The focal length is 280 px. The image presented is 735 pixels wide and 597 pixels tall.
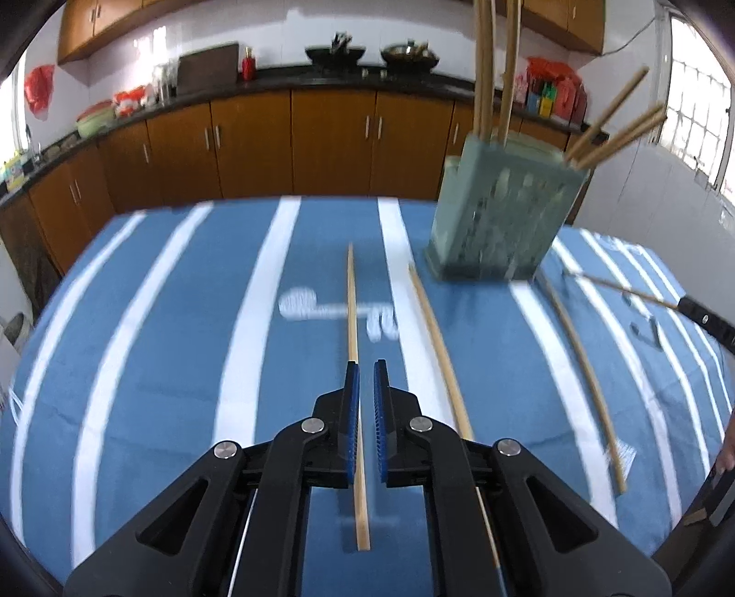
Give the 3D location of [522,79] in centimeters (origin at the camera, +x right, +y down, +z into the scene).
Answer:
(107.1, -150.4, 128.7)

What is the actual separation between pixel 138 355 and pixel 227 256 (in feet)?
0.462

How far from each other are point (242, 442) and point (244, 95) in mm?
1330

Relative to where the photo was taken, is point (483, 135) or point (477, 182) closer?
point (483, 135)

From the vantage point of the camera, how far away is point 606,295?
0.290m

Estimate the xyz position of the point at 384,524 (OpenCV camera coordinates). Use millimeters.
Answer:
(10, 129, 123)

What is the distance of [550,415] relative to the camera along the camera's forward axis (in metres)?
0.174

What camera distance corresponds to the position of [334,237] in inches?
12.10

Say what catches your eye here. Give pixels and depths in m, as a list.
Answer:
- holder (501, 216): 0.219 m

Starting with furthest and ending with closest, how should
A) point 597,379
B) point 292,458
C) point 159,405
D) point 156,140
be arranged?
point 156,140, point 597,379, point 159,405, point 292,458

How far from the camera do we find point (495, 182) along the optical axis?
0.192 meters

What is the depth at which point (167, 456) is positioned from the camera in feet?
0.428

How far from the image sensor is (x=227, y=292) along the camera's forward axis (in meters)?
0.238

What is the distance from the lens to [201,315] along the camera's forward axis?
8.53 inches

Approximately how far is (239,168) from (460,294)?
51.76 inches

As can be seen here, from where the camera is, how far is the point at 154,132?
2.977 feet

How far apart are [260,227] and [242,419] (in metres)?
0.227

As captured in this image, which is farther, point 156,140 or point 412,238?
point 156,140
